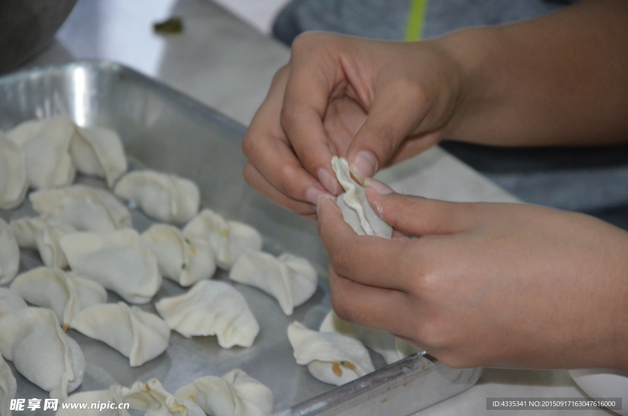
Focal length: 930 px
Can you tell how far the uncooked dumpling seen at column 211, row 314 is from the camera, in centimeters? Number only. 55.0
